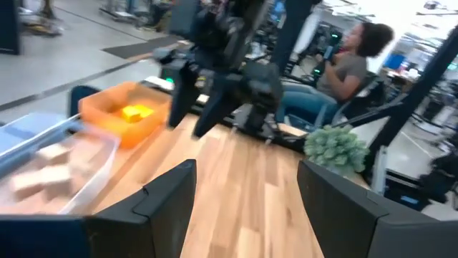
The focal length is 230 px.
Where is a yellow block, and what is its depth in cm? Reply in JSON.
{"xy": [131, 113], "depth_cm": 52.0}
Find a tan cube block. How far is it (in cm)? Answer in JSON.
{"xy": [56, 175], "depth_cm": 30.4}
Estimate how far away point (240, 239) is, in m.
0.368
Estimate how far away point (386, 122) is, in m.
0.626
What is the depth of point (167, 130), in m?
0.572
